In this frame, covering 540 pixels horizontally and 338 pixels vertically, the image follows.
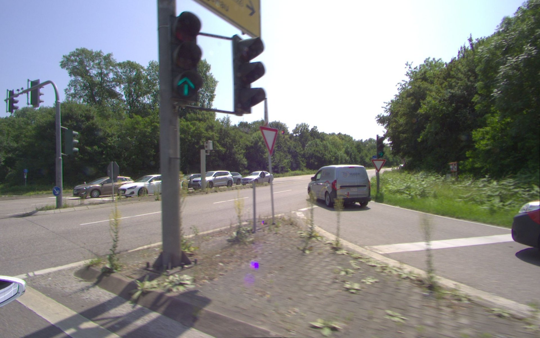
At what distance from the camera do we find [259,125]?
6830mm

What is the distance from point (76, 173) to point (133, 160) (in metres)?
7.05

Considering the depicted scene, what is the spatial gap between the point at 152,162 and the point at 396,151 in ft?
106

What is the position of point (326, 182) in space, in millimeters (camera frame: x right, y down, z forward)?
(2500, 346, 12321)

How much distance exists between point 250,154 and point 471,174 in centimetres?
4301

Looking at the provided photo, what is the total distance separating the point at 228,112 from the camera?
4.32m

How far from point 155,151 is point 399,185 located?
114 ft

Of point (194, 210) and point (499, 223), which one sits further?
point (194, 210)

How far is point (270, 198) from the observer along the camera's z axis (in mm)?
15465

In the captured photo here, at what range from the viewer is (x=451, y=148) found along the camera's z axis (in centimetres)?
2414

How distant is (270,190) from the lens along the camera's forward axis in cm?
2122

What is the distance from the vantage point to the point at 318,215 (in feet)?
32.4

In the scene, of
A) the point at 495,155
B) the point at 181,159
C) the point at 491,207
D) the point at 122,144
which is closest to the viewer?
the point at 181,159

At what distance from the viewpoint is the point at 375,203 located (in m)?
13.6

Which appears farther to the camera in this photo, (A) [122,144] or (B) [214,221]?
(A) [122,144]

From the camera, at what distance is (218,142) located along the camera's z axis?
4742 cm

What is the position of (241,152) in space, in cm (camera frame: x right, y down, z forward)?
(-533, -382, 5140)

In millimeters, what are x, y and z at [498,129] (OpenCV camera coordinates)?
(12138, -2287, 14678)

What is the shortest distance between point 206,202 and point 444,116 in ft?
64.7

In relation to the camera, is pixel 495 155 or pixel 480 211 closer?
pixel 480 211

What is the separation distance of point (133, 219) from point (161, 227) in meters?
2.10

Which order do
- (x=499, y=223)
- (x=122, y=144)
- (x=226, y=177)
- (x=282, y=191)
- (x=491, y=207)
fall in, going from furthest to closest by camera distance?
1. (x=122, y=144)
2. (x=226, y=177)
3. (x=282, y=191)
4. (x=491, y=207)
5. (x=499, y=223)

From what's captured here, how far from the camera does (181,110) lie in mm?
4155
